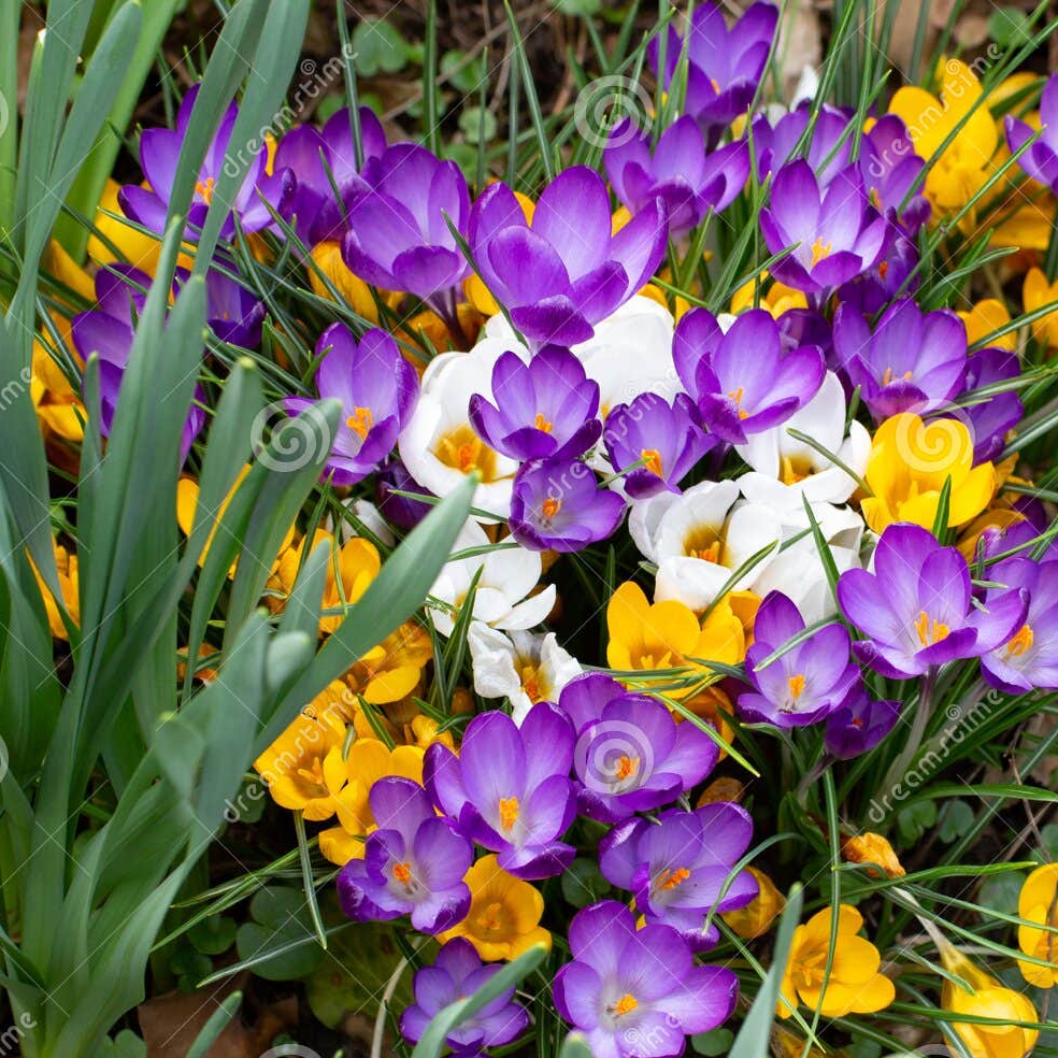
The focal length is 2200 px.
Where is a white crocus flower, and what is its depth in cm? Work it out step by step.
Pixel: (453, 429)
Opposite edges: (456, 352), (474, 508)
Size in the image = √((474 − 456)² + (508 − 352)²) = 157 px
Real size ≈ 4.1 cm
Distance from the camera = focal length × real size / size in the image = 2200 × 4.1 / 157 = 57.5 cm
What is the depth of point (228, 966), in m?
0.60
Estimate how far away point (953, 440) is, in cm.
57.9
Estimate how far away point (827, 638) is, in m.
0.55
